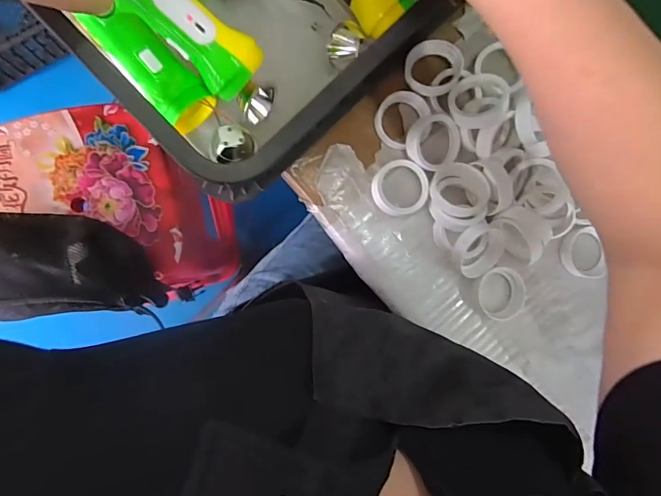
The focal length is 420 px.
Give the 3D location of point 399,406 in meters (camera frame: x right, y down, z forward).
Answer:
(0.036, 0.084, 0.226)

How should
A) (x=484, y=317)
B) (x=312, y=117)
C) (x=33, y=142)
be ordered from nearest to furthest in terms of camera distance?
(x=312, y=117), (x=484, y=317), (x=33, y=142)

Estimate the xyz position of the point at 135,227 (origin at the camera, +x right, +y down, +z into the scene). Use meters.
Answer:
(-0.284, -0.029, 0.599)

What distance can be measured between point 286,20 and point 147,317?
39.7 centimetres

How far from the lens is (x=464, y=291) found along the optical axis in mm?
432

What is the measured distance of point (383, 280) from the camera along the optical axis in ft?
1.41

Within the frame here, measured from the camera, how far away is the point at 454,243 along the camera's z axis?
1.362ft

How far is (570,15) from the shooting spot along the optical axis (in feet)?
0.73

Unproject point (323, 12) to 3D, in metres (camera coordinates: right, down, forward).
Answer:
(-0.007, -0.221, 0.397)

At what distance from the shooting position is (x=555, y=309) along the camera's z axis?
1.489 feet

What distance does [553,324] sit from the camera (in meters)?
0.45

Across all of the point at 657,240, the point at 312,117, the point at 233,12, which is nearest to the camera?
the point at 657,240

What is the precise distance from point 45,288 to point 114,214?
0.468 feet

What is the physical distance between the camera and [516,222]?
15.99 inches

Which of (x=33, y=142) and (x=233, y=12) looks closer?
(x=233, y=12)

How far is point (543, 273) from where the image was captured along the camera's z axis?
0.46m

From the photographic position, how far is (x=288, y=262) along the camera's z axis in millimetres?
574

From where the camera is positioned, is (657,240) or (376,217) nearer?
(657,240)

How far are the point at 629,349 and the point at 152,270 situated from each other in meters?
0.56

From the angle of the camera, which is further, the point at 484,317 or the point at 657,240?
the point at 484,317

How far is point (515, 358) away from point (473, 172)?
19.5 cm

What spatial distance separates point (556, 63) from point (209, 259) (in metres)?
0.68

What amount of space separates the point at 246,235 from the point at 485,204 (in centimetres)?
76.9
